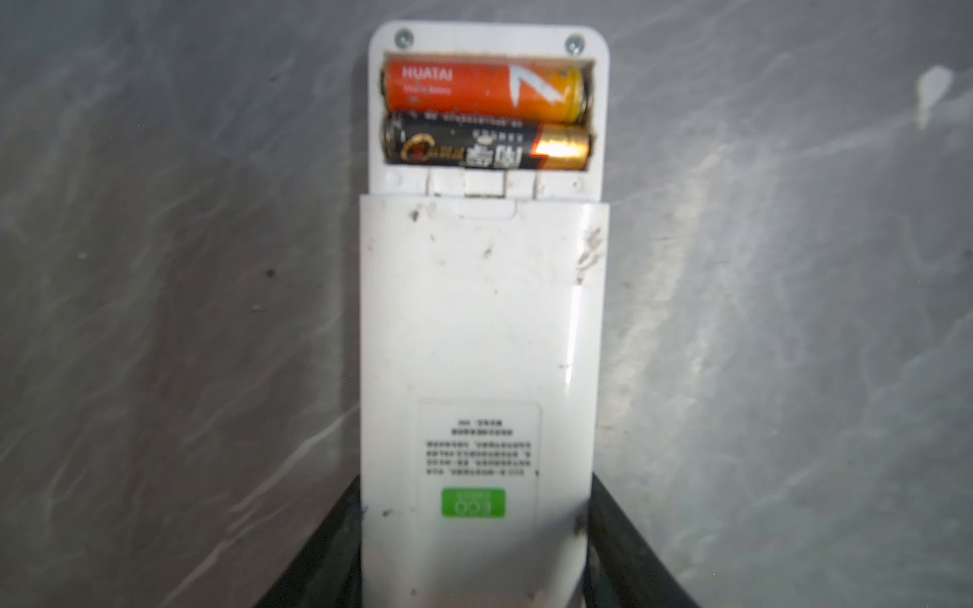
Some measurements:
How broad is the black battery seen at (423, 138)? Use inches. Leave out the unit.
0.4
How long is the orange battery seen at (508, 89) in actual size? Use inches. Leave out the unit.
1.8
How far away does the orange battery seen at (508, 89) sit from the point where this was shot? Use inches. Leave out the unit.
3.0
